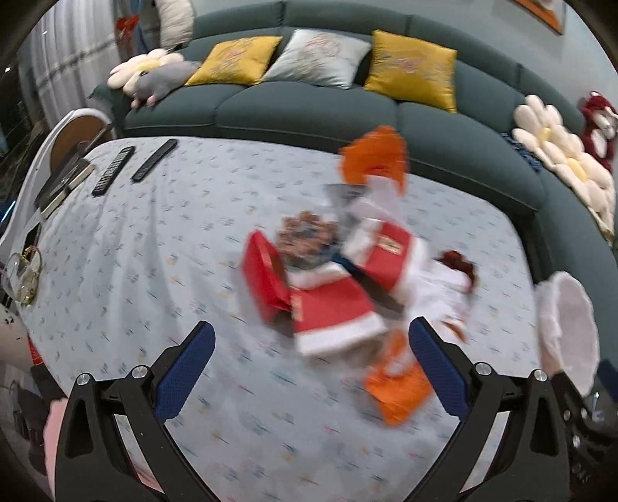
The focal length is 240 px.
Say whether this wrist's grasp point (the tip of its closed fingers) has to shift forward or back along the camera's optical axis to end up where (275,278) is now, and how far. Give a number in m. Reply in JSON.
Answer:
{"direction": "forward", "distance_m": 0.109}

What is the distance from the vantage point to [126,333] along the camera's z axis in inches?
8.57

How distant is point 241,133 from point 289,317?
0.81 m

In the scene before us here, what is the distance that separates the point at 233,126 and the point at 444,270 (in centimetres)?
88.6

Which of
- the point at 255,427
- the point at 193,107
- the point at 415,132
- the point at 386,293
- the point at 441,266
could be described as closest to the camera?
the point at 255,427

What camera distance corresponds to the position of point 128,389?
5.3 cm

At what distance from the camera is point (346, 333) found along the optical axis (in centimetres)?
21.6

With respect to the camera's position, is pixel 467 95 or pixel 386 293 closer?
pixel 386 293

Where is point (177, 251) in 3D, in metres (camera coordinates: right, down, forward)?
(-0.185, 0.001, 0.297)

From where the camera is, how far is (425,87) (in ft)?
2.58

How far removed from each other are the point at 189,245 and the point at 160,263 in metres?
0.05

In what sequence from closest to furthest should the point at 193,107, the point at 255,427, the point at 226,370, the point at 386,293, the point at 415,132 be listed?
the point at 255,427
the point at 226,370
the point at 386,293
the point at 415,132
the point at 193,107

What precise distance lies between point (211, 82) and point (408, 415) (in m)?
1.38

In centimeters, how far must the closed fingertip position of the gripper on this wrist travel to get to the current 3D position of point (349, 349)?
13.2

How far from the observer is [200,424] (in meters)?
0.17

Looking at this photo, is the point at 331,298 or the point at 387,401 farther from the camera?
the point at 331,298

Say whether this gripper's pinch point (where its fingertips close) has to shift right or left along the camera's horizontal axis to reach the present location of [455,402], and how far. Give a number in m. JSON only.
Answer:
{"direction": "right", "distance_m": 0.053}

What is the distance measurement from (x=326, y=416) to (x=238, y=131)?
93.4 cm

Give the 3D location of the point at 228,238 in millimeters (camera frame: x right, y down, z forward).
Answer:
(-113, -18, 316)

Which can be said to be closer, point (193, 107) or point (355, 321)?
point (355, 321)

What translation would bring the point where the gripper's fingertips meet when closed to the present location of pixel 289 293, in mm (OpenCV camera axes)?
(-21, 10, 115)

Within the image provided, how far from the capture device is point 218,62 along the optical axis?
876mm

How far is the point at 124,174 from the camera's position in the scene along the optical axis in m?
0.41

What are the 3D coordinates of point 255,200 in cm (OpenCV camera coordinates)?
(-8.5, -7.8, 36.0)

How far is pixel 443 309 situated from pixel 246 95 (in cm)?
102.3

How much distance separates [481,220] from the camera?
365 mm

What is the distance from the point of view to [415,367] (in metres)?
0.19
